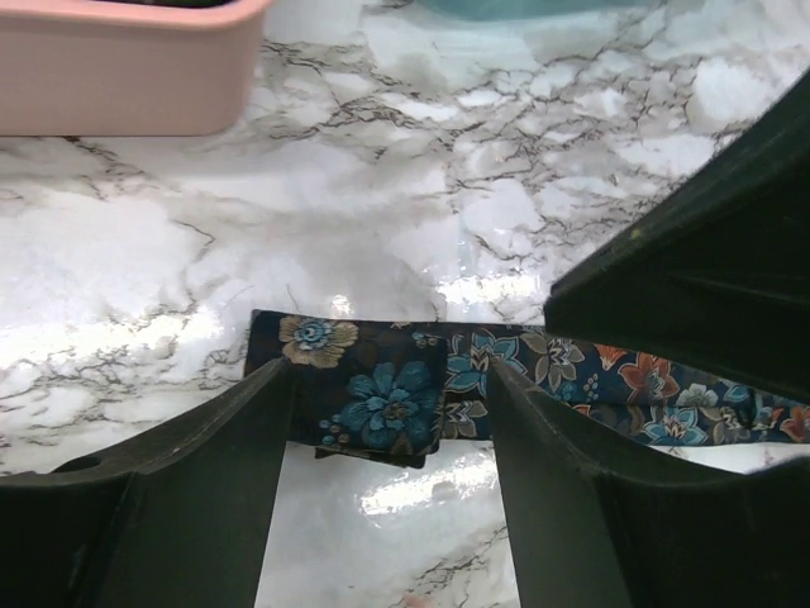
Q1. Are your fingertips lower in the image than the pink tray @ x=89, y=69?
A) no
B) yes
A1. B) yes

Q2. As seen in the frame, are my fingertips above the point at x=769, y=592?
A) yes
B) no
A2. A) yes

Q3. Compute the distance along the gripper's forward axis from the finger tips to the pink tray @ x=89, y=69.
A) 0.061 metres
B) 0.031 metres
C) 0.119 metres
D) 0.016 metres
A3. A) 0.061 metres

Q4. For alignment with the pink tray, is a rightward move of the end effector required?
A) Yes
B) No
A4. B) No

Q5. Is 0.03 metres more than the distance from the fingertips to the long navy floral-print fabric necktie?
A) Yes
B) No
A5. A) Yes

